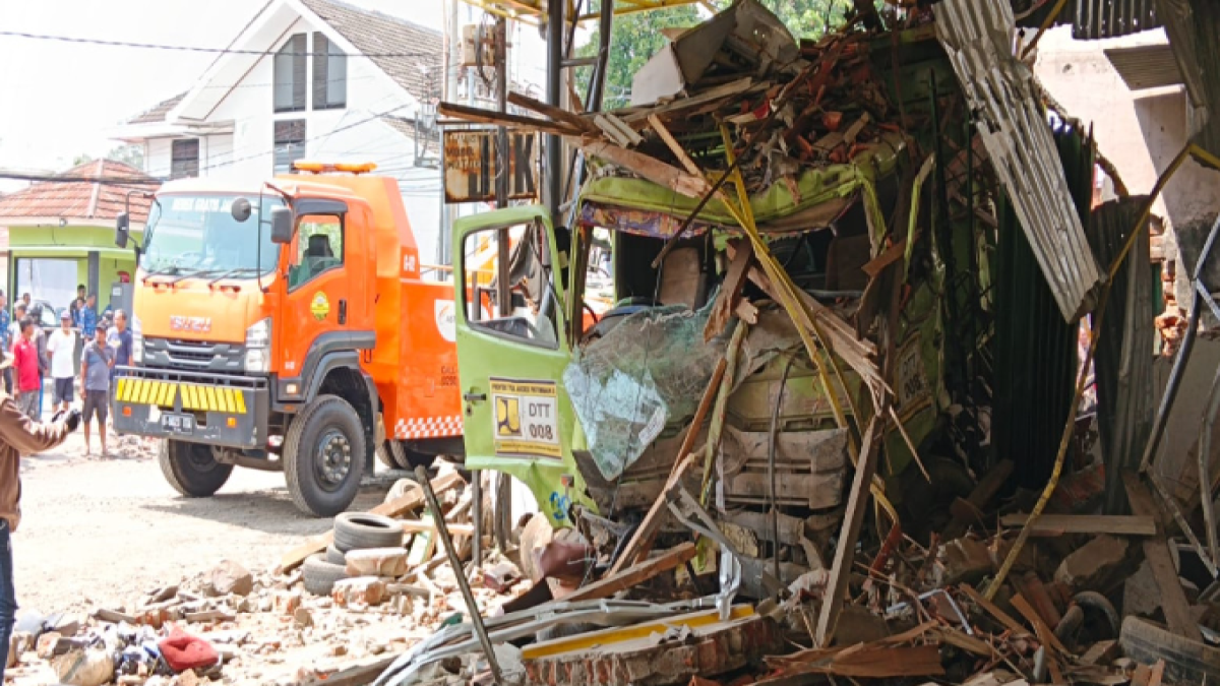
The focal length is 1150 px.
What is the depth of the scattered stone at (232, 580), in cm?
878.1
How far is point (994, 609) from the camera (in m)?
4.883
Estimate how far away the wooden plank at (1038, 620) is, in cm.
476.2
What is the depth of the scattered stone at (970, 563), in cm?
517.6
